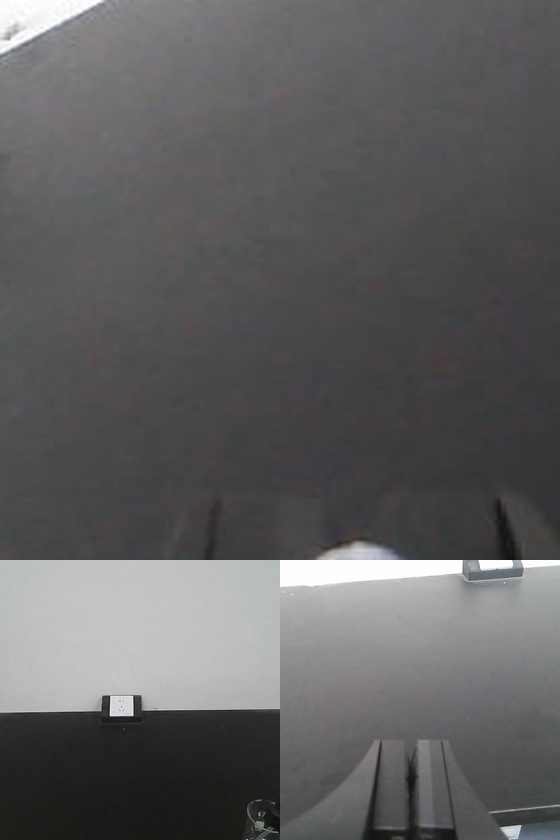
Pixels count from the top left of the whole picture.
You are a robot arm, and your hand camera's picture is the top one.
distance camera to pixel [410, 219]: 379 millimetres
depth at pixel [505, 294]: 330 millimetres
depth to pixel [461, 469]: 290 millimetres
